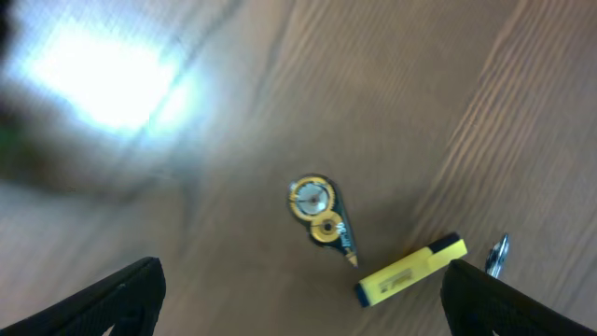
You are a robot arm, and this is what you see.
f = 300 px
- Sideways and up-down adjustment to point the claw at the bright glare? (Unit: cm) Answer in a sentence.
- In the wrist camera view, aligning the jaws with the bright glare takes a move of 15.9 centimetres to the left and 3.4 centimetres up.
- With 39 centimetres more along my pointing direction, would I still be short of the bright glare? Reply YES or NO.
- NO.
